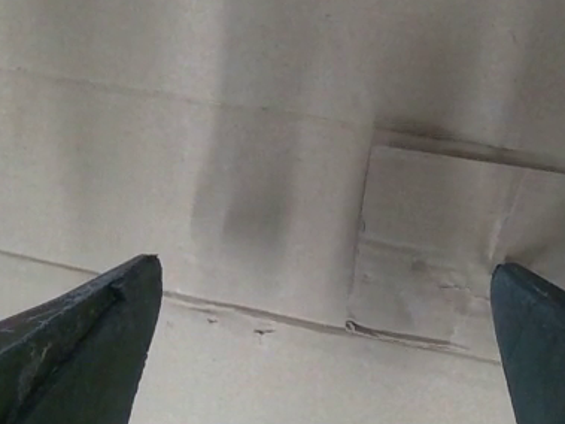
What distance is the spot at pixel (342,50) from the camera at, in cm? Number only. 13.9
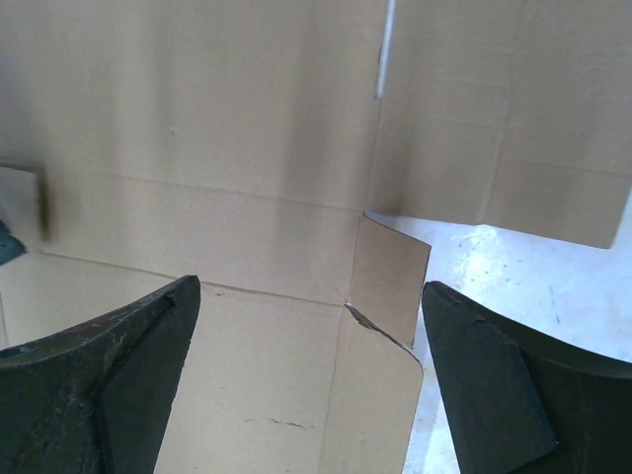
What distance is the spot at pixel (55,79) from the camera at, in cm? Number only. 23.1
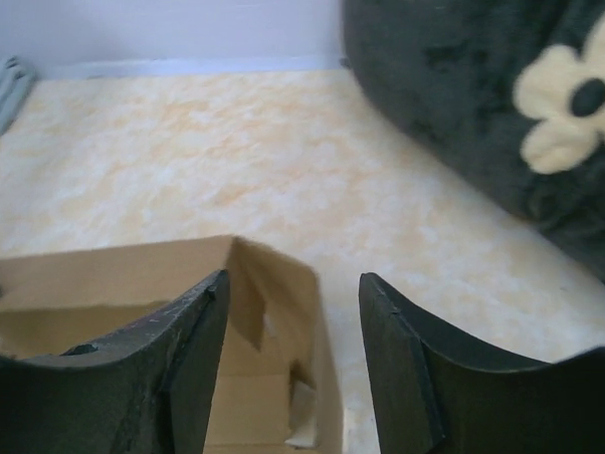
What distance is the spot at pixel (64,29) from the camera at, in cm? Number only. 68.0
